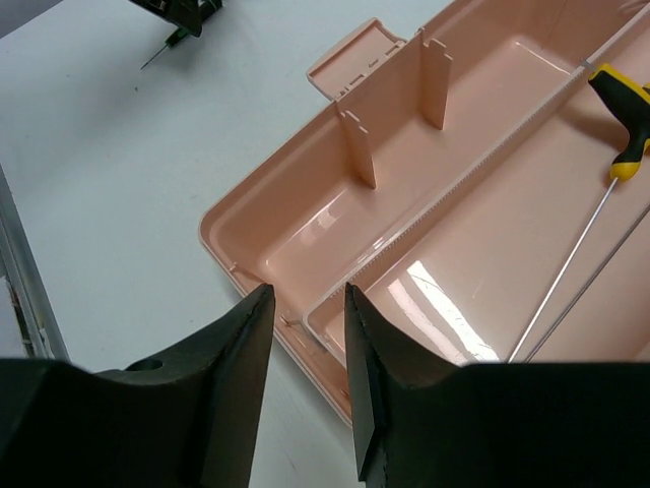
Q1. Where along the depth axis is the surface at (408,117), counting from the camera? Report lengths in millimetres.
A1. About 425 millimetres.

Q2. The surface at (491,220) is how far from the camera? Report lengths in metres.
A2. About 0.266 metres.

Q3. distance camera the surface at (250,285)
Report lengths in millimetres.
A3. About 324 millimetres.

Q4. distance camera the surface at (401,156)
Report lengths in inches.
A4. About 16.9 inches.

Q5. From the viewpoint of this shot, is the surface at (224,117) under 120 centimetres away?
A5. Yes.

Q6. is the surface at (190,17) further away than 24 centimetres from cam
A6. Yes.

